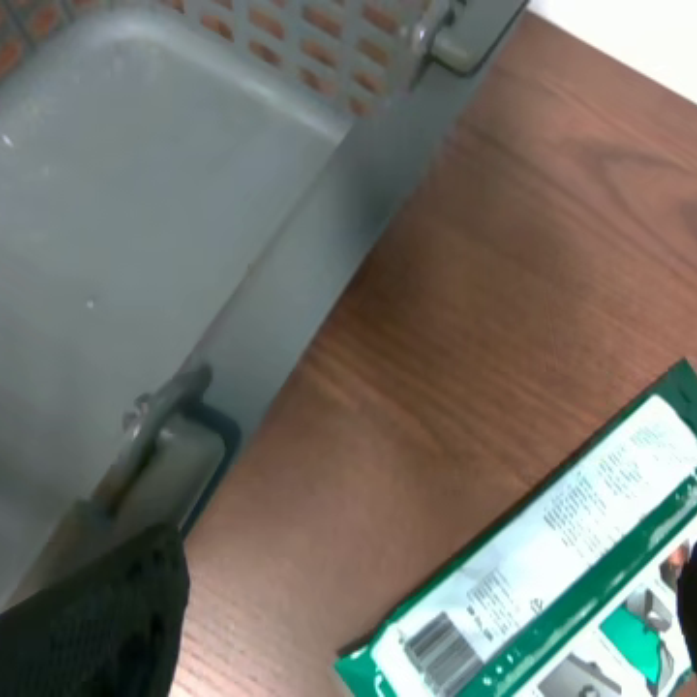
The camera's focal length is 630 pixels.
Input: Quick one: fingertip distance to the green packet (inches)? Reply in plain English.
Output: I estimate 11.6 in.
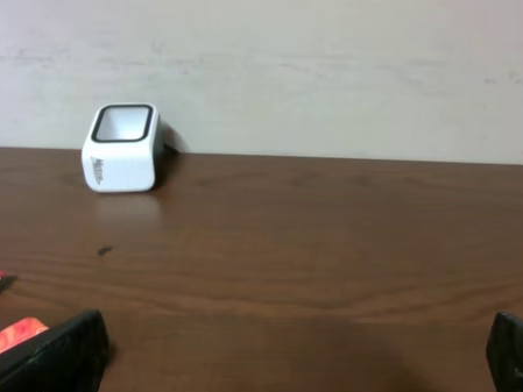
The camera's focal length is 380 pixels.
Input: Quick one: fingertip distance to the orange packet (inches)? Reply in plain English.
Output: I estimate 10.3 in.
